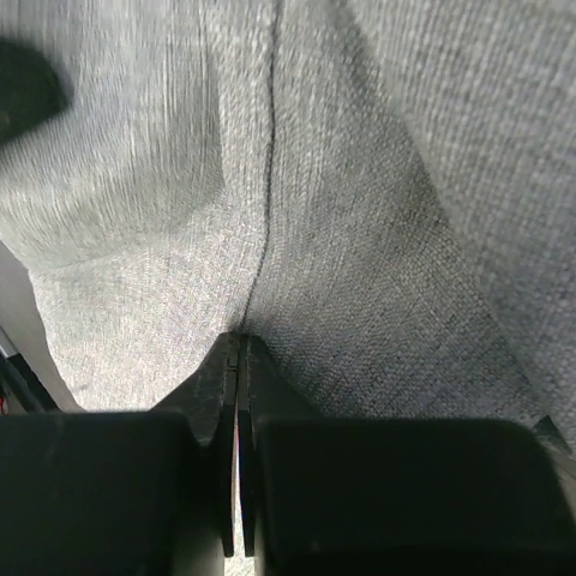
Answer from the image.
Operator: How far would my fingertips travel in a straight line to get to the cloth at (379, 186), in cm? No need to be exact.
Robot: Close to 7 centimeters.
